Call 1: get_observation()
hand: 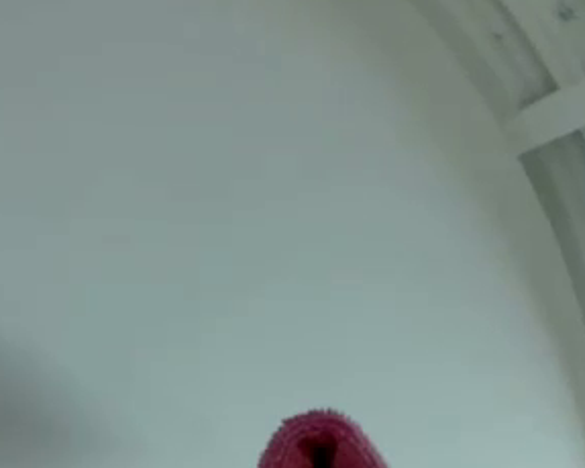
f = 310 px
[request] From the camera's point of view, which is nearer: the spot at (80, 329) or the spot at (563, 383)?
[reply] spot at (80, 329)
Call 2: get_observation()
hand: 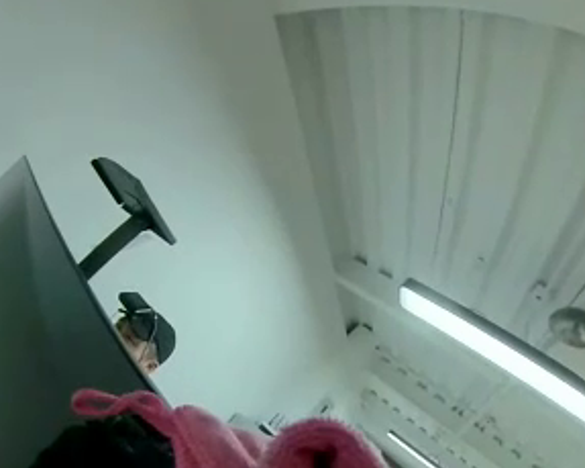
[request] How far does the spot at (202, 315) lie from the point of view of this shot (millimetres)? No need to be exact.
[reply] 1583
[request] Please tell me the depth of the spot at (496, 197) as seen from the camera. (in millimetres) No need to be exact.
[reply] 1155
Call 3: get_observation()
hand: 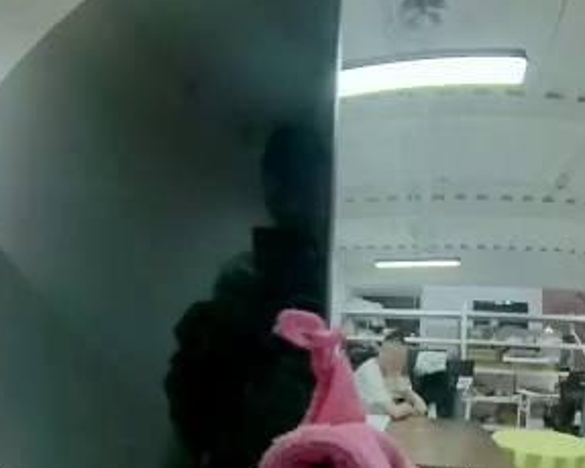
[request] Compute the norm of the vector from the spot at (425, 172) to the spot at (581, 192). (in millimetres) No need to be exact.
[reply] 1640
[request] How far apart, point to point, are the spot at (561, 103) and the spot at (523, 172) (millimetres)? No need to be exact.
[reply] 922
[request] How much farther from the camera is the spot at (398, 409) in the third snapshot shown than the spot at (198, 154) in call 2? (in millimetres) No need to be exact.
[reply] 422
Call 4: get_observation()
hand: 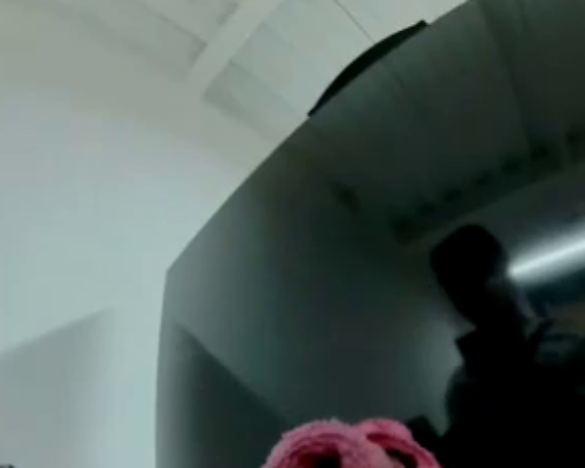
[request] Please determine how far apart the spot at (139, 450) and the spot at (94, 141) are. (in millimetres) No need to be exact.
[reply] 912
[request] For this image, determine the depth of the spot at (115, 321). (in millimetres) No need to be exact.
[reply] 696
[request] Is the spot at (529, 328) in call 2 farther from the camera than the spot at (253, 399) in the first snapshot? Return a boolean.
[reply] True
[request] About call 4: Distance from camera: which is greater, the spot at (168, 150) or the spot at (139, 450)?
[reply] spot at (168, 150)
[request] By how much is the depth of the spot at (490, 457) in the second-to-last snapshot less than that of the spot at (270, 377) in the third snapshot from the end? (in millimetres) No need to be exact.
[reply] 1324
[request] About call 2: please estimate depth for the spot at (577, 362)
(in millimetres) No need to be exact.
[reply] 1087
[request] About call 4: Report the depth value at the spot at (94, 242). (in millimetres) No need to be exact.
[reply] 787
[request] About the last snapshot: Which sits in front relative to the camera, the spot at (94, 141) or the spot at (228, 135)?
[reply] spot at (94, 141)
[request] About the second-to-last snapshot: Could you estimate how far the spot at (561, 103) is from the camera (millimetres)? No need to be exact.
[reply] 1730
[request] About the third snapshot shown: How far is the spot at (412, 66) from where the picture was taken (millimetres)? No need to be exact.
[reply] 1440
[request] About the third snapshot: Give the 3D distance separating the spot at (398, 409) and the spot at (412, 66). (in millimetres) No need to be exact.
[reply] 1978
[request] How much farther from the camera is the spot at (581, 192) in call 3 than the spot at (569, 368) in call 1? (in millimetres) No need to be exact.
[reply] 1831
